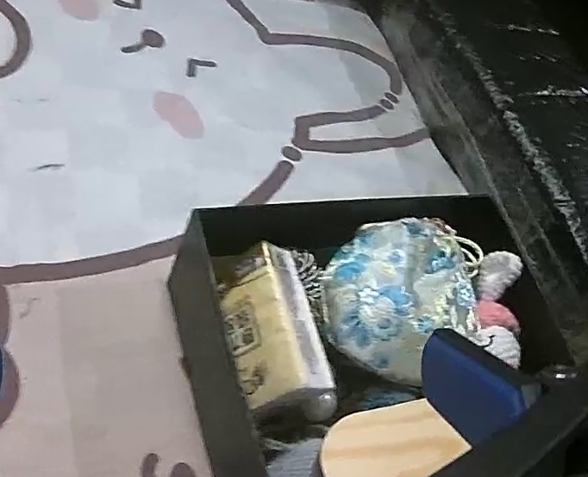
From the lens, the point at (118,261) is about 0.361 metres away.
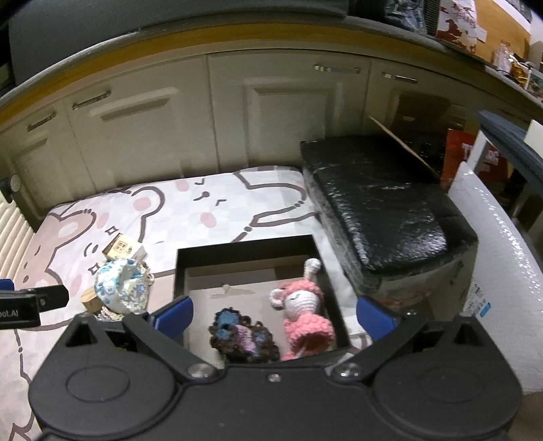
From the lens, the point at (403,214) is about 0.386 metres away.
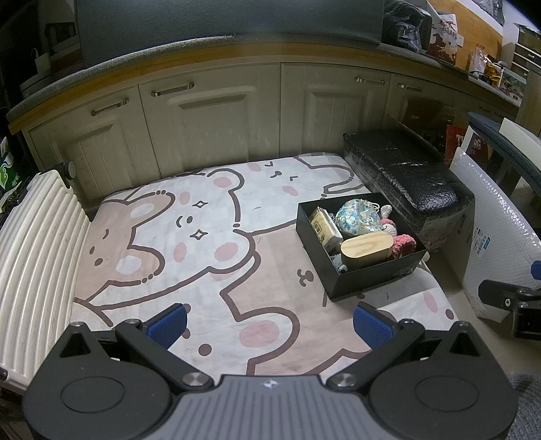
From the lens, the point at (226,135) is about 0.635 metres away.
